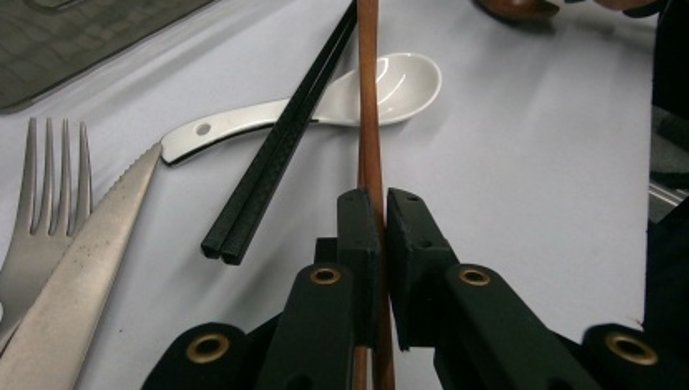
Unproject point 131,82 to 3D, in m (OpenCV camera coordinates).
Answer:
(-0.104, -0.055, 0.175)

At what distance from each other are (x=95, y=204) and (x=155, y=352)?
0.064 meters

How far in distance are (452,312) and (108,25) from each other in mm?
195

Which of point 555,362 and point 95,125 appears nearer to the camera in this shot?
point 555,362

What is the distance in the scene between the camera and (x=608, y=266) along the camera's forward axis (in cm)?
16.0

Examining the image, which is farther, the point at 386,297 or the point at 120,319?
the point at 120,319

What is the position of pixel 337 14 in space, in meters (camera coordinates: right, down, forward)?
(-0.004, -0.119, 0.237)

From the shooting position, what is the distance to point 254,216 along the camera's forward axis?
0.119 meters

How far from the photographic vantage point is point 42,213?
5.15 inches

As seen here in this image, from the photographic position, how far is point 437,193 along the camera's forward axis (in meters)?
0.168

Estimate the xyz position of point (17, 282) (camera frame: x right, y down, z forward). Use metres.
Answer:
(-0.106, 0.029, 0.116)

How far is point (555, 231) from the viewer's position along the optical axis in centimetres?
16.6

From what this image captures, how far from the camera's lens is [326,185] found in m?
0.160

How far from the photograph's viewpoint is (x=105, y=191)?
0.142 meters

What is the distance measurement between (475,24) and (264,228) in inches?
8.57

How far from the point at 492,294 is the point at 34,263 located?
14.2 centimetres

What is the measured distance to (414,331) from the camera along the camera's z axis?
78 mm

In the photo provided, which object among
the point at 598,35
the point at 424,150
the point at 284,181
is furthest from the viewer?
the point at 598,35

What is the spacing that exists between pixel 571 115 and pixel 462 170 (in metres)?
0.095

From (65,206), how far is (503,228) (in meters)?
0.178

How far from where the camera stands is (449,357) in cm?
7.1

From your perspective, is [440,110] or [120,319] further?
[440,110]

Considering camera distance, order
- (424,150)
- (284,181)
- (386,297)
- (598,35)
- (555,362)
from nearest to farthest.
(555,362) → (386,297) → (284,181) → (424,150) → (598,35)
